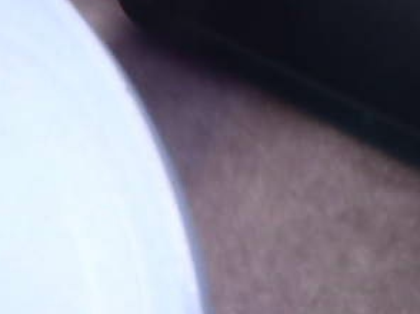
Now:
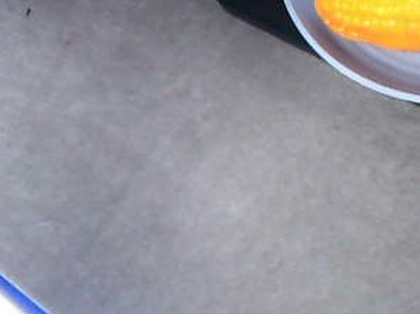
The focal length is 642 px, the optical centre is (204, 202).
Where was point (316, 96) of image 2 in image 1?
[262, 149]
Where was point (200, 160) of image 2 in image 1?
hidden
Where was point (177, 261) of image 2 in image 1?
out of view
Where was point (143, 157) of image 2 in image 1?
hidden
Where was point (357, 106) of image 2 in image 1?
[317, 164]
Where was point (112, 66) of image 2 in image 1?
hidden
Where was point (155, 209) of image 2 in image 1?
hidden
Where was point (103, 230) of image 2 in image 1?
out of view
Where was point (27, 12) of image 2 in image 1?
out of view
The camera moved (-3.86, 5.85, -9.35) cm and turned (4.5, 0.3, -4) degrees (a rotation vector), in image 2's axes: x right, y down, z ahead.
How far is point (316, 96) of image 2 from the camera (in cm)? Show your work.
In image 1: (262, 149)
Lens distortion: small
Corrected for the turn = (262, 149) rotated by (-4.5, -0.3, 4) degrees = (260, 204)
Shift in y = 204 − 96 = 108 px
Pixels from centre = 204 − 202 = 2 px
Depth = (focal length × move down − pixels from centre × move ahead) / shift = (642 × 5.85 − 2 × (-9.35)) / 108 = (3755.7 − (-18.7)) / 108 = 3774.4 / 108 = 34.9 cm
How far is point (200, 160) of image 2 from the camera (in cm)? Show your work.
In image 1: hidden, so can't triangulate
Depth by eye ≈ 36.8 cm
